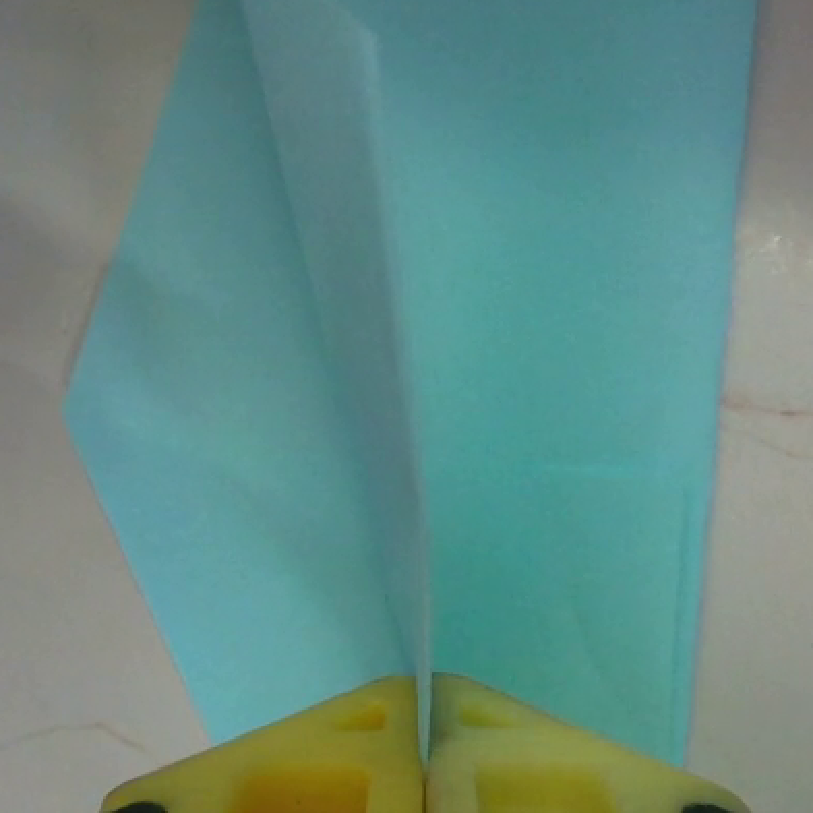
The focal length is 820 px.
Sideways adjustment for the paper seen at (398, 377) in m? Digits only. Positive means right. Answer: -0.004
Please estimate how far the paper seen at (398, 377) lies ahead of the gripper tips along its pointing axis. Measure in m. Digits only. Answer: 0.034
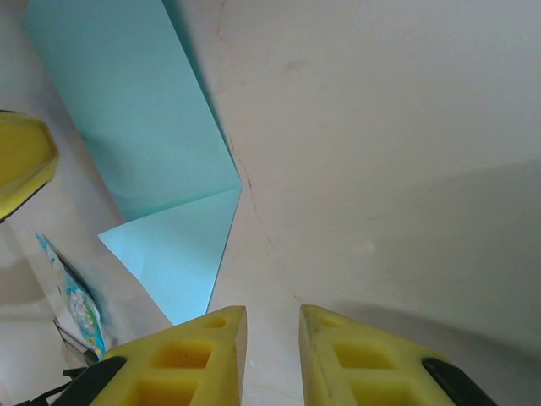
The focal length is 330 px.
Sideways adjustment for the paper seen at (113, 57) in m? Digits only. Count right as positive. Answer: -0.073
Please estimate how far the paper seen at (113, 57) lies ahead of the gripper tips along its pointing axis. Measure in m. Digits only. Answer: 0.095
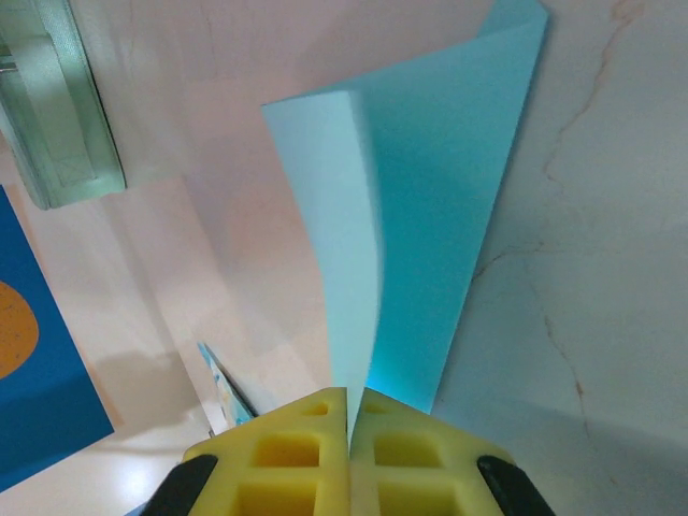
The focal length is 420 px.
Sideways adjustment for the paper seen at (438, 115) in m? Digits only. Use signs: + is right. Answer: 0.020
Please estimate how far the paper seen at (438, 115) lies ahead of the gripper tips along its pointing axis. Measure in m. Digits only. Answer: 0.031
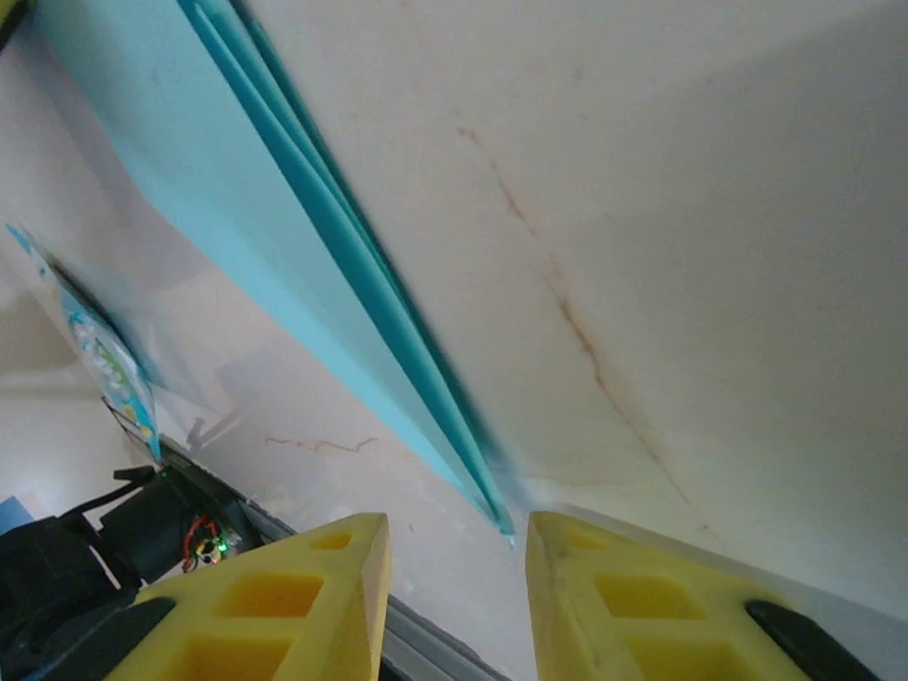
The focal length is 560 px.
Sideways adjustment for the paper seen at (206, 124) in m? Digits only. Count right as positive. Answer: -0.049
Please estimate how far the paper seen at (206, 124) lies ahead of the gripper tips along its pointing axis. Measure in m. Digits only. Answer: 0.045
